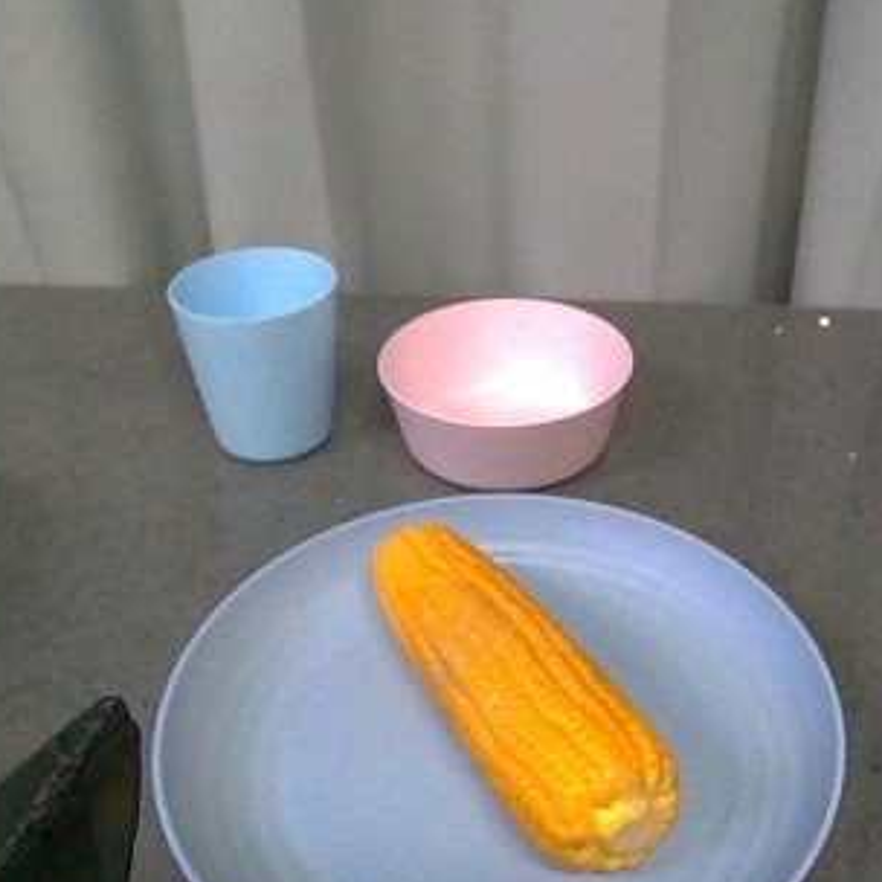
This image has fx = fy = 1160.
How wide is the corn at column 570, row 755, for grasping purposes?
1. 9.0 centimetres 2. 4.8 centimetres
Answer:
2
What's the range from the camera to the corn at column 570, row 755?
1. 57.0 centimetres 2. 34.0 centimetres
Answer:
2
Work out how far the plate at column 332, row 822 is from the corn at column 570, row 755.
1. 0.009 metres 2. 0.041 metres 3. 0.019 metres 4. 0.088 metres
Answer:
4
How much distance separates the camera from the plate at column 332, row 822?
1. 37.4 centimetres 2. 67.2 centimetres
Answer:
1
